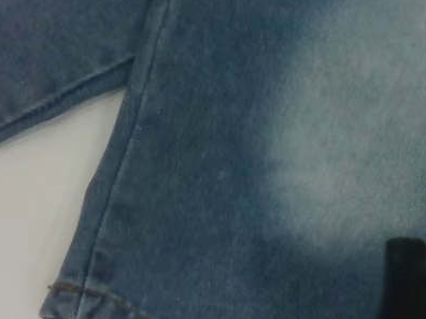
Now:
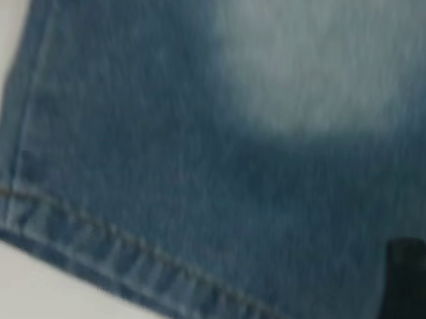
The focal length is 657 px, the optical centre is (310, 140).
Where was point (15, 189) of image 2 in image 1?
[87, 287]
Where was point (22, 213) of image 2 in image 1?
[90, 309]
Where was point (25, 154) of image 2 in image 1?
[98, 255]
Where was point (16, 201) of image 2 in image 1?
[87, 298]
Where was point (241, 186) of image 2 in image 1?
[283, 293]
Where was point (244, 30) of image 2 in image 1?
[294, 156]
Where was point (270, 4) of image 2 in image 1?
[317, 135]
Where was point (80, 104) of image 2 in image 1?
[149, 214]
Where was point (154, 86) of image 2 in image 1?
[213, 201]
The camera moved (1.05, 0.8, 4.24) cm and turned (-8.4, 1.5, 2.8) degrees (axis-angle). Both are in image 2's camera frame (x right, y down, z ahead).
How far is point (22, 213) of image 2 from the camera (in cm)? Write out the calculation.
Same point in image 1: (90, 309)
Lens distortion: small
With the camera's turn undone = (90, 309) rotated by (8.4, -1.5, -2.8) degrees = (83, 221)
Shift in x = 83 - 22 = 61 px
Pixels from centre = 83 - 310 = -227 px
Depth = (focal length · move right - pixels from centre · move ahead) / shift = (657 · 1.05 - (-227) · 4.24) / 61 = (689.85 - (-962.48)) / 61 = 1652.33 / 61 = 27.1 cm
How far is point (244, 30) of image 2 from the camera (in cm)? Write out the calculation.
Same point in image 1: (294, 156)
Lens distortion: small
With the camera's turn undone = (294, 156) rotated by (8.4, -1.5, -2.8) degrees = (275, 60)
Shift in x = 275 - 244 = 31 px
Pixels from centre = 275 - 310 = -35 px
Depth = (focal length · move right - pixels from centre · move ahead) / shift = (657 · 1.05 - (-35) · 4.24) / 31 = (689.85 - (-148.4)) / 31 = 838.25 / 31 = 27.0 cm
